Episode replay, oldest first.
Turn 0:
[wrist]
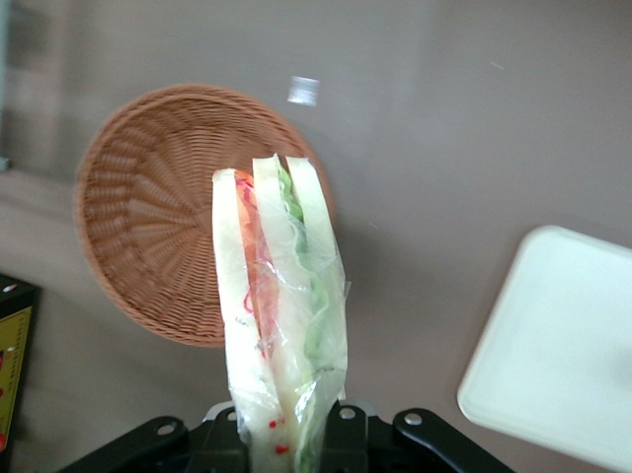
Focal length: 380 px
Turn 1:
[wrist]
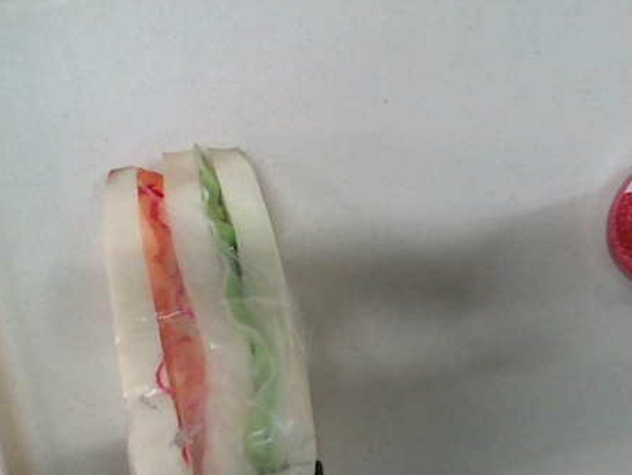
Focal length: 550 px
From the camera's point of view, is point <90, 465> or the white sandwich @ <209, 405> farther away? Point <90, 465> is the more distant one.
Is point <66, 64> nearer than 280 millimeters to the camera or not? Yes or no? Yes
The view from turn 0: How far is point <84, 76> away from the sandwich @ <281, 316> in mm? roughly 481 millimeters
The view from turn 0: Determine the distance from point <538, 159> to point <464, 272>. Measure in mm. They're about 153 millimeters apart.
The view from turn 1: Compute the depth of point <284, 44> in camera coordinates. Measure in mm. Roughly 190 millimeters.
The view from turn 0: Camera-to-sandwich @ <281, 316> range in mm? That's 127 millimeters.
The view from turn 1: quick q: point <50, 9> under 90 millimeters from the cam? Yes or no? No
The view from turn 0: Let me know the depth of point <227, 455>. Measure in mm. The depth is 89 millimeters.
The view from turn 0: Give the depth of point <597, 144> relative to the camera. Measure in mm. The depth is 424 millimeters.
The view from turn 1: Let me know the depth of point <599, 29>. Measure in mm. It's about 202 millimeters away.
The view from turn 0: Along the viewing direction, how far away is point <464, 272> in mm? Approximately 464 millimeters.
